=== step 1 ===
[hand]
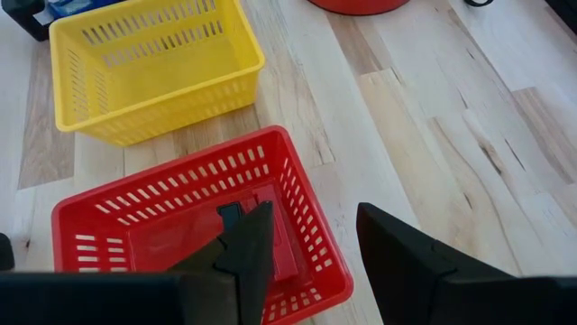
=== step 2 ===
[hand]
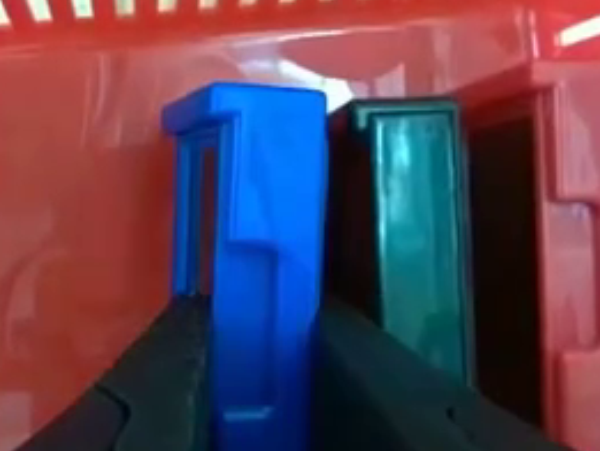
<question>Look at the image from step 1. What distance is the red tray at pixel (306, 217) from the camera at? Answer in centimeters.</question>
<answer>18.9 centimeters.</answer>
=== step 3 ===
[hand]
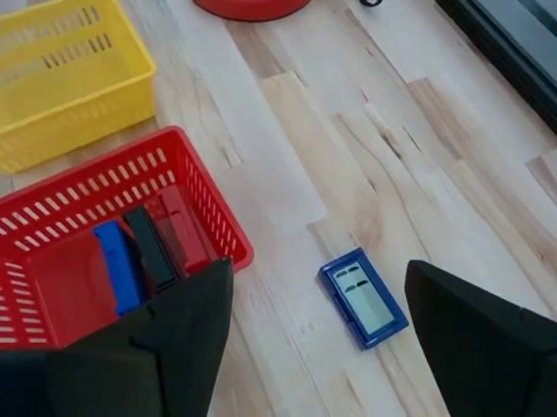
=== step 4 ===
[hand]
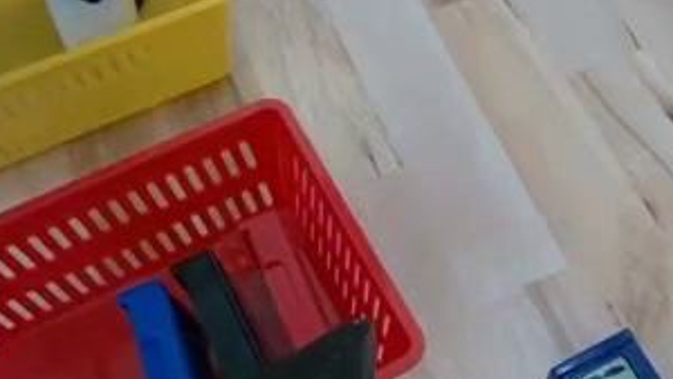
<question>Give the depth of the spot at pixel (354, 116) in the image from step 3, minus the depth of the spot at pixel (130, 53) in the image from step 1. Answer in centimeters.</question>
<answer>6.3 centimeters.</answer>
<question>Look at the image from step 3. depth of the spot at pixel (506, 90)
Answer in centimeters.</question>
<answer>36.0 centimeters.</answer>
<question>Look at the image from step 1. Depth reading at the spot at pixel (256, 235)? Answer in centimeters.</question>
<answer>7.7 centimeters.</answer>
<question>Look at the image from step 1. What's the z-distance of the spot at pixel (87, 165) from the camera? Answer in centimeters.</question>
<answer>25.1 centimeters.</answer>
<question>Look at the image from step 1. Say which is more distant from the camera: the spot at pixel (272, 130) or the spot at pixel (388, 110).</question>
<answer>The spot at pixel (388, 110).</answer>
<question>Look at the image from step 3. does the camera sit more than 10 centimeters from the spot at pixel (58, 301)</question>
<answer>Yes.</answer>
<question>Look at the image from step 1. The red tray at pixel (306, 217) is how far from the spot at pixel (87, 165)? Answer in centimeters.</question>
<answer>19.8 centimeters.</answer>
